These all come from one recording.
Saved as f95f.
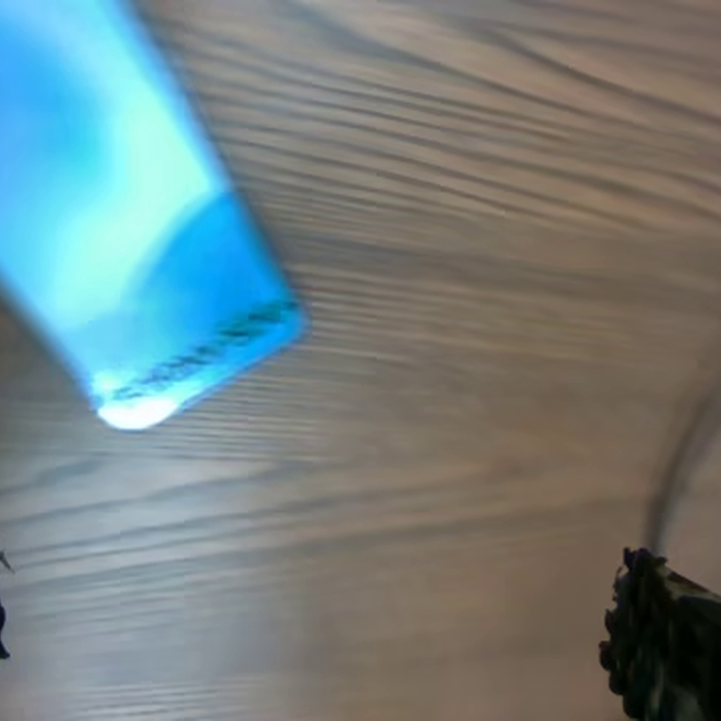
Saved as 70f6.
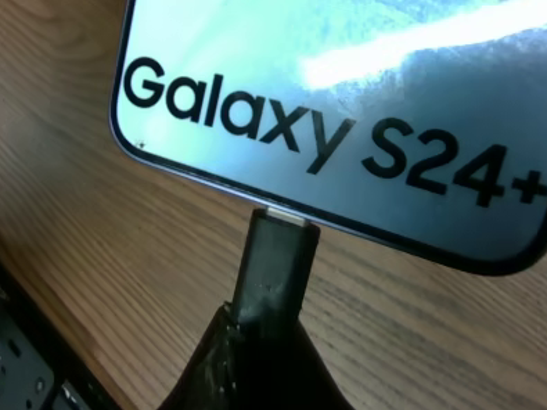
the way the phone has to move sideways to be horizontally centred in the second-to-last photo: right.
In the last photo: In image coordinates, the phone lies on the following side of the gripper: right.
